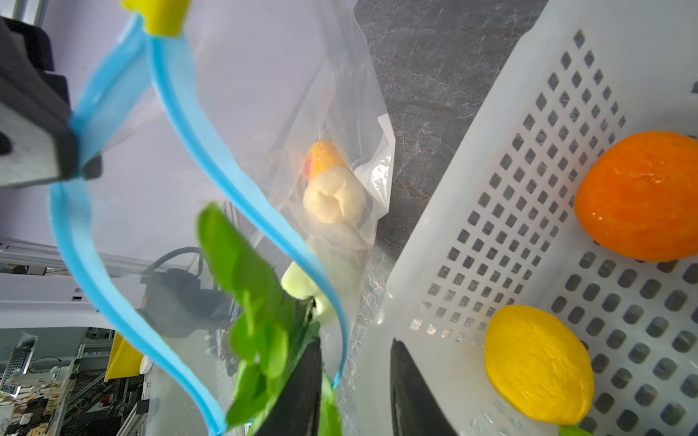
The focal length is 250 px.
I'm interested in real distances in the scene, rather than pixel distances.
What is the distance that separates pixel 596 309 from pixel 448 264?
4.16 inches

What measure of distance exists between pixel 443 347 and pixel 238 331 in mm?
125

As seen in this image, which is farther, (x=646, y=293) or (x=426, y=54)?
(x=426, y=54)

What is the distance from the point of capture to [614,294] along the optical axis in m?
0.151

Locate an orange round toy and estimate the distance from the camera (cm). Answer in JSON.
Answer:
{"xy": [648, 197], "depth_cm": 11.7}

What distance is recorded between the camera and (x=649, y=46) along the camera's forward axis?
5.30 inches

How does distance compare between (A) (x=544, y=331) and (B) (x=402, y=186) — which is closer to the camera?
(A) (x=544, y=331)

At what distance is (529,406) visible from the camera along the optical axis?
0.126 m

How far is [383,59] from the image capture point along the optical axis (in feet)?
1.224

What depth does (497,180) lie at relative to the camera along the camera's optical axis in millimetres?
129

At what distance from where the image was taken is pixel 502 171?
0.128 metres

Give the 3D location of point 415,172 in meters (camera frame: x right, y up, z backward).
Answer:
(0.074, 0.047, -0.279)

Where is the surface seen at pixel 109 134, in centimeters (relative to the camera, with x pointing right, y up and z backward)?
(-7.8, 2.6, -8.4)

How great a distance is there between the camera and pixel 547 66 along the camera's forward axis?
116 mm

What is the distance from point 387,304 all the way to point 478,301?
0.063 metres

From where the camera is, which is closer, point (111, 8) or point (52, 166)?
point (52, 166)

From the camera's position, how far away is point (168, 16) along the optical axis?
0.064m

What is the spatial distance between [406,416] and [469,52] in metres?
0.317
